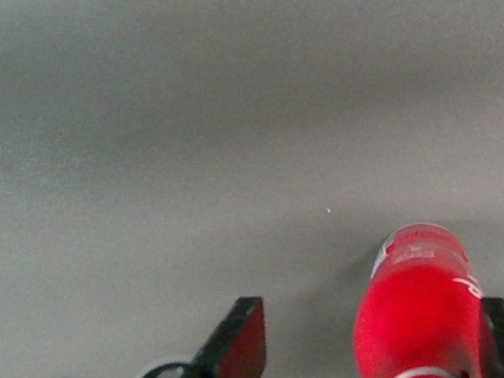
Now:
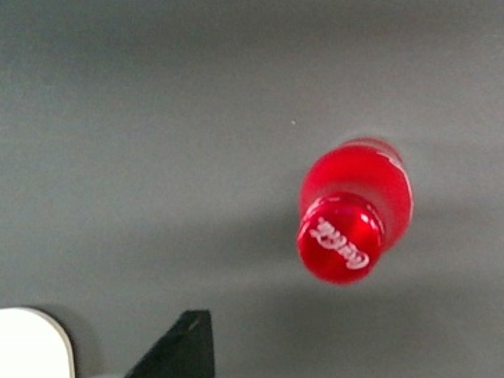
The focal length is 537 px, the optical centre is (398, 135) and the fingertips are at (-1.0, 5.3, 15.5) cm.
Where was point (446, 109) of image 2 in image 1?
[503, 178]
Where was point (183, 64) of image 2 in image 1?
[200, 155]
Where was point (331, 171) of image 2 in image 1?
[394, 324]
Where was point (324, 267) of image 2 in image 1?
out of view
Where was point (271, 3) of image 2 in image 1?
[291, 76]
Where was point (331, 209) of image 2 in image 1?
out of view
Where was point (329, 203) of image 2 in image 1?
out of view
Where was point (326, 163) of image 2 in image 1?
[385, 300]
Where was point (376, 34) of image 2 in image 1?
[415, 99]
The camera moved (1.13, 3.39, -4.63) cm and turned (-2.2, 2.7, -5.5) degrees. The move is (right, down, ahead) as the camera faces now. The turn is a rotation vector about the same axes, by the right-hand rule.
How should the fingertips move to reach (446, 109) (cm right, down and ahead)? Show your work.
In image 1: (503, 178)
Lens distortion: small
Corrected for the turn = (503, 178) rotated by (2.2, -2.7, 5.5) degrees = (473, 166)
Parallax in y = 166 − 109 = 57 px
Pixels from centre = 166 − 135 = 31 px
Depth = (focal length × move down − pixels from centre × move ahead) / parallax = (537 × 3.39 − 31 × (-4.63)) / 57 = (1820.43 − (-143.53)) / 57 = 1963.96 / 57 = 34.5 cm
Right of the camera = (x − centre x) × depth / focal length = (446 − 398) × 34.5 / 537 = 3.1 cm
Down from the camera = (y − centre y) × depth / focal length = (109 − 135) × 34.5 / 537 = -1.7 cm
Offset = (right, down, depth) − fingertips = (3.1, -1.7, 34.5) − (-1.0, 5.3, 15.5) = (4.1, -7.0, 19.0) cm
Would the fingertips close on that exact spot? no
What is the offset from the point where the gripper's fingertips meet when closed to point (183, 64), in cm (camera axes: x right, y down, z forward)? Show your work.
In image 1: (200, 155)
Lens distortion: small
Corrected for the turn = (200, 155) rotated by (2.2, -2.7, 5.5) degrees = (171, 114)
Parallax in y = 114 − 64 = 50 px
Pixels from centre = 114 − 135 = -21 px
Depth = (focal length × move down − pixels from centre × move ahead) / parallax = (537 × 3.39 − (-21) × (-4.63)) / 50 = (1820.43 − 97.23) / 50 = 1723.2 / 50 = 34.5 cm
Right of the camera = (x − centre x) × depth / focal length = (183 − 398) × 34.5 / 537 = -13.8 cm
Down from the camera = (y − centre y) × depth / focal length = (64 − 135) × 34.5 / 537 = -4.6 cm
Offset = (right, down, depth) − fingertips = (-13.8, -4.6, 34.5) − (-1.0, 5.3, 15.5) = (-12.8, -9.9, 19.0) cm
Would the fingertips close on that exact spot? no
